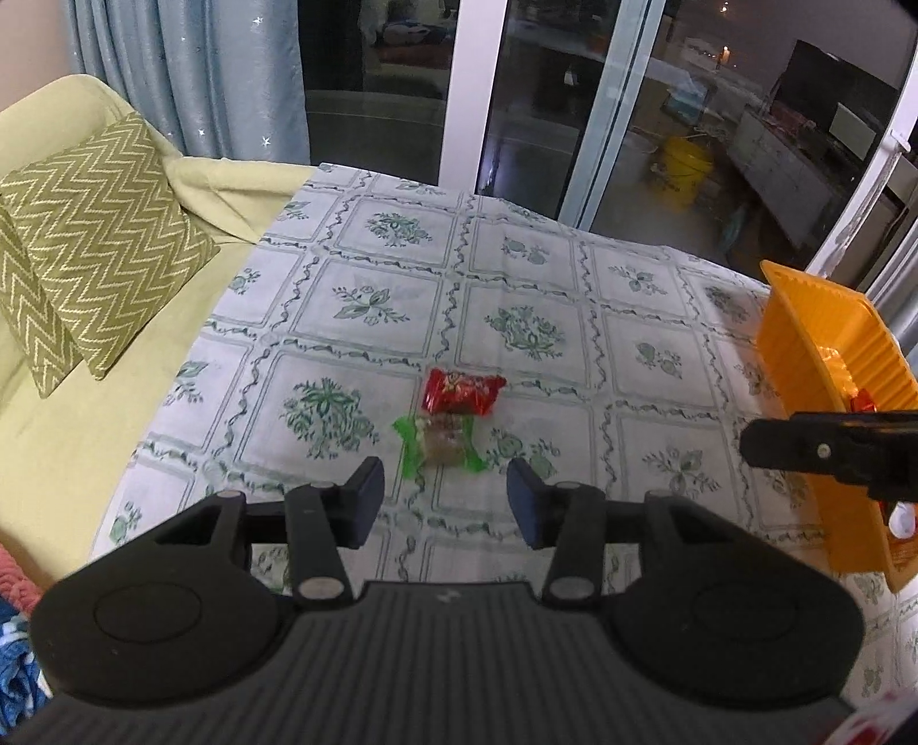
(1) If the yellow bucket at pixel 687,164 slid sideways at a constant speed, which way, left or right, would get it out of the photo sooner?
Solution: Right.
(2) Turning the camera which way, left or right, would succeed in moving the yellow bucket at pixel 687,164 toward the centre of the frame?
Solution: Right.
